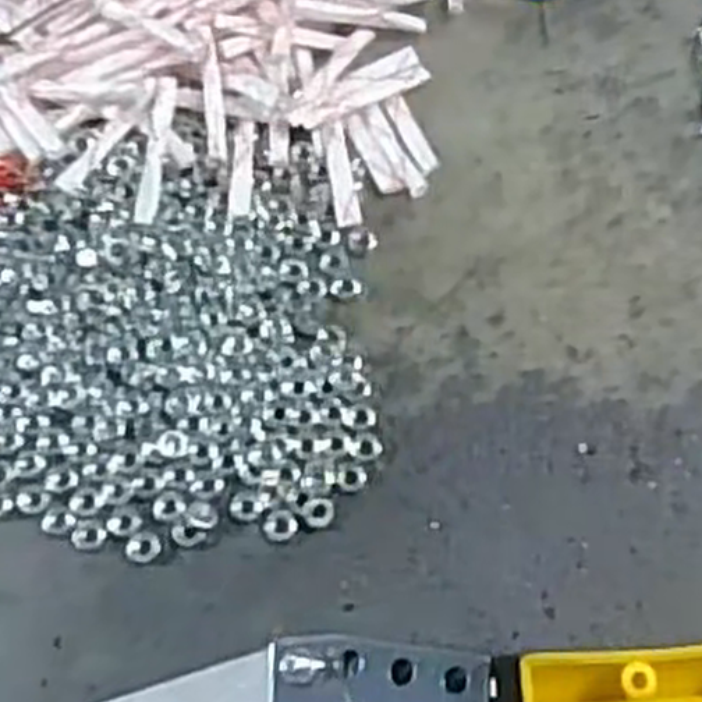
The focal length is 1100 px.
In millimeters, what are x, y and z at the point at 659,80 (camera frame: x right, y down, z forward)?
(83, -73, 284)

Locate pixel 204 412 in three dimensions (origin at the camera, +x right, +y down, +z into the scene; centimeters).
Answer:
(-3.4, 1.4, 27.6)

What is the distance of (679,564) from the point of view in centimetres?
25.2

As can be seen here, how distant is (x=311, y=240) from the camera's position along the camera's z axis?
28.4 centimetres

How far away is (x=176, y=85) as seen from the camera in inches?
11.43

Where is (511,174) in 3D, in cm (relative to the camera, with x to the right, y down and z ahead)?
(4.2, -4.7, 28.5)

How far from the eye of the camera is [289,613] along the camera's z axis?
26.3 cm

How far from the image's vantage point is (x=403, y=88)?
0.29 meters

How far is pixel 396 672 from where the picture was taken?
228 mm

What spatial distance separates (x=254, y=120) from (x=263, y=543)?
0.11m

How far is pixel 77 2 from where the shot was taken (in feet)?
0.97

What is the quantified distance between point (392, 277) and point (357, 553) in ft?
0.22

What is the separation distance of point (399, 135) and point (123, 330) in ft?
0.28

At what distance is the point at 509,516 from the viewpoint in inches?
10.28

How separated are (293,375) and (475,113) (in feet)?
0.28

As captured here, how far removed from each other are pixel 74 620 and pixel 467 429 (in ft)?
0.32

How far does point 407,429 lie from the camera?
10.65 inches

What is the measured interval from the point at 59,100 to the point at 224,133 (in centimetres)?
4.4
